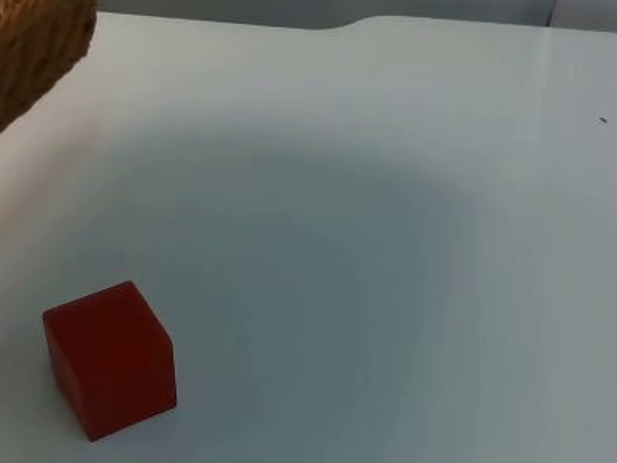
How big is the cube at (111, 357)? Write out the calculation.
Physical size ≈ 6.9 cm
Edges: (87, 297), (138, 422)
Size in the image = √((138 - 87)² + (422 - 297)²) = 135 px
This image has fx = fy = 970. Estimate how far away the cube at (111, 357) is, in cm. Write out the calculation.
Depth = focal length × physical size / size in the image = 970 × 6.9 / 135 = 49.6 cm
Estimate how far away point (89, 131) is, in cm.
66.7
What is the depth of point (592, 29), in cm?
78.5
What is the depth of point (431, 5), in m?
0.788
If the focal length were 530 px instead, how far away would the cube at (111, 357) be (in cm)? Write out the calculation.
Depth = focal length × physical size / size in the image = 530 × 6.9 / 135 = 27.1 cm
